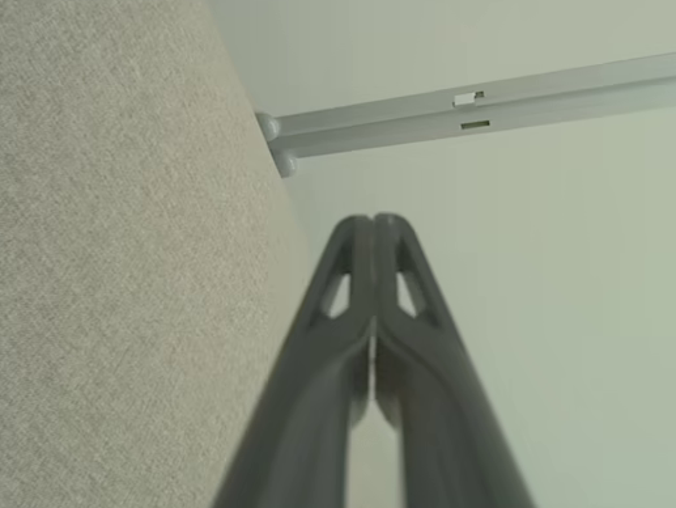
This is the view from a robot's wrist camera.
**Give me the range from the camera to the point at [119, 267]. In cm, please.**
The point at [119, 267] lies at roughly 27.8 centimetres from the camera.

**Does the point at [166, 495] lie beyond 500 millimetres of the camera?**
Nope.

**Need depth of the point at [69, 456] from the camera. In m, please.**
The point at [69, 456] is at a depth of 0.243 metres.

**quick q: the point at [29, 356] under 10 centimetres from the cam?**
Nope.

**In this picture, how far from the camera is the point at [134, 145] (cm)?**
Measured from the camera, the point at [134, 145] is 29.7 centimetres away.

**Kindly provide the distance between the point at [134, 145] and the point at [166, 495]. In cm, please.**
The distance from the point at [134, 145] to the point at [166, 495] is 15.9 centimetres.

